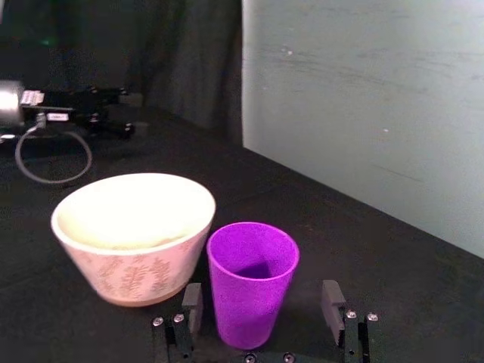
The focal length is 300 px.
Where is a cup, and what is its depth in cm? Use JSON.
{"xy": [253, 280], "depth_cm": 18.0}
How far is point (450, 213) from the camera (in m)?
0.623
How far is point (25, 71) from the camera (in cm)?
70.3
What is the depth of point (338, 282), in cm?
29.9
